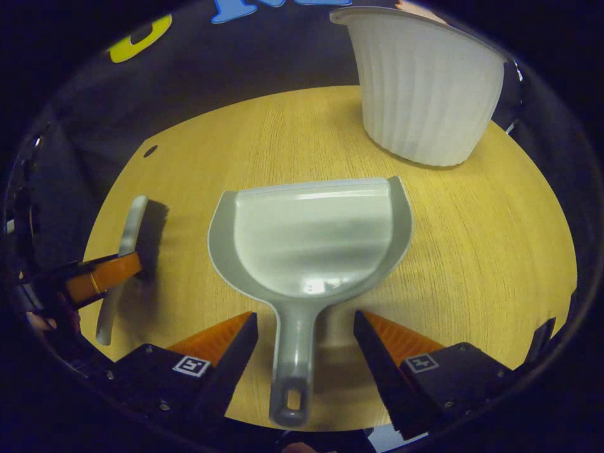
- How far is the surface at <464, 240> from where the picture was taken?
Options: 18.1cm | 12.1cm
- 18.1cm
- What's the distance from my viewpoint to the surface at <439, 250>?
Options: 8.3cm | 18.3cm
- 18.3cm
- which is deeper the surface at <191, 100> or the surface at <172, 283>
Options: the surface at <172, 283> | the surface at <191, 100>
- the surface at <191, 100>
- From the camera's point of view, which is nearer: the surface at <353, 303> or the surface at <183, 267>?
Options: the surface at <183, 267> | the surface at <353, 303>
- the surface at <353, 303>
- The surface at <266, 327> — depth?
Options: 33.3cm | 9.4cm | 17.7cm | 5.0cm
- 17.7cm
